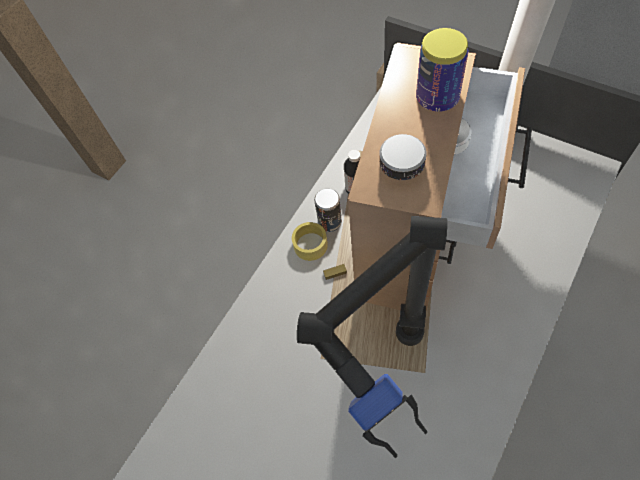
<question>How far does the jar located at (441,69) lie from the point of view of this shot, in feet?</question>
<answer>The range from the camera to the jar located at (441,69) is 3.3 feet.</answer>
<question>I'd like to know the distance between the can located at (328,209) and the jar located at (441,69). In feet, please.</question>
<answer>A straight line from the can located at (328,209) to the jar located at (441,69) would be 1.7 feet long.</answer>
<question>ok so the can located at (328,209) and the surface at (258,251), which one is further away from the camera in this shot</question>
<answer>Of the pair the can located at (328,209) and the surface at (258,251), the one farther out is the surface at (258,251).</answer>
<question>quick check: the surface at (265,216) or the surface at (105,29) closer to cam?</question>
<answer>Of the surface at (265,216) and the surface at (105,29), the lower depth value goes to the surface at (265,216).</answer>
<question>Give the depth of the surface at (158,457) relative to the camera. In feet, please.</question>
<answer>The surface at (158,457) has a depth from the camera of 4.2 feet.</answer>
